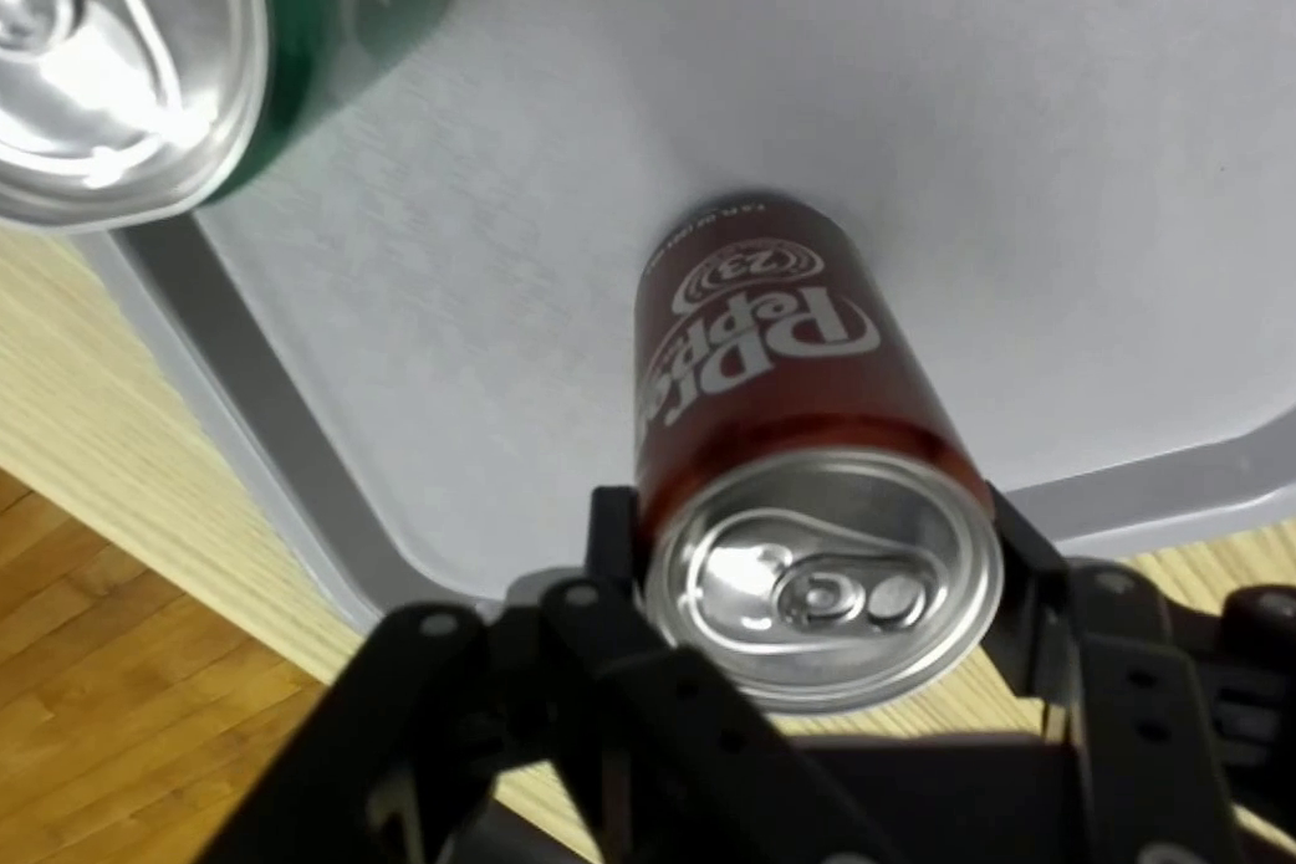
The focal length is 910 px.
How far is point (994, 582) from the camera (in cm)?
13.6
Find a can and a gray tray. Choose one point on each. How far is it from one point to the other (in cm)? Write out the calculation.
Can: at (823, 576), depth ≈ 13.9 cm
Gray tray: at (1106, 178), depth ≈ 20.3 cm
Offset in the image plane ≈ 11.1 cm
Depth offset = 20.3 - 13.9 = 6.4 cm
Distance = sqrt(offset in the image plane^2 + depth offset^2) = sqrt(11.1^2 + 6.4^2) = 12.8 cm
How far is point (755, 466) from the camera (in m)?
0.13
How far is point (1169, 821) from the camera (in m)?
0.07
